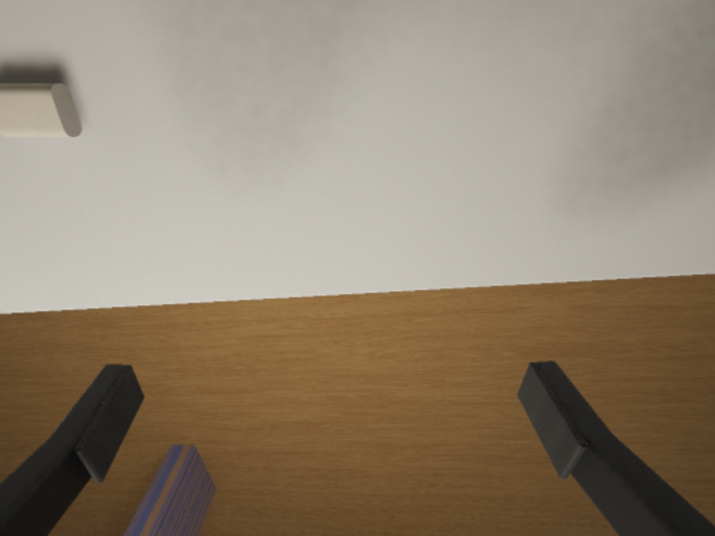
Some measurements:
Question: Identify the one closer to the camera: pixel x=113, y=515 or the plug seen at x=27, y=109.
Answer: plug seen at x=27, y=109

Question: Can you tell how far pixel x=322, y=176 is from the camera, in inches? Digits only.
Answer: 5.4

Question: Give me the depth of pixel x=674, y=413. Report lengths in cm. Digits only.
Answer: 111.1

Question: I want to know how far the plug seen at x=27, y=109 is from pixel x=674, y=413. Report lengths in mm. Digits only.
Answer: 1469

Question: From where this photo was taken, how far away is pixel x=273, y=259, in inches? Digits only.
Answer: 6.1

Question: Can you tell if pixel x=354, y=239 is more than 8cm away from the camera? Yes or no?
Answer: Yes.

